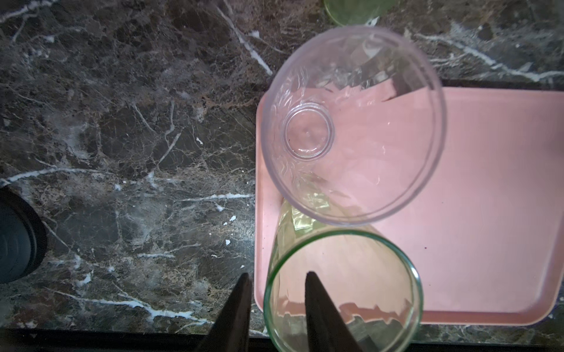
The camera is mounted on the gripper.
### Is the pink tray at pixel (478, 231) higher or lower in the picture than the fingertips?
Higher.

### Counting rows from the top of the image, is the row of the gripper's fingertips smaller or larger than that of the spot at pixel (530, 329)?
Smaller.

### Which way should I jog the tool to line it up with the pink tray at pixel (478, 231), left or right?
Right.

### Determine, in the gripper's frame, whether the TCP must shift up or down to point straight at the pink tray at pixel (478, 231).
Down.

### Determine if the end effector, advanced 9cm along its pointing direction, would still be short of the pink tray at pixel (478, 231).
Yes.

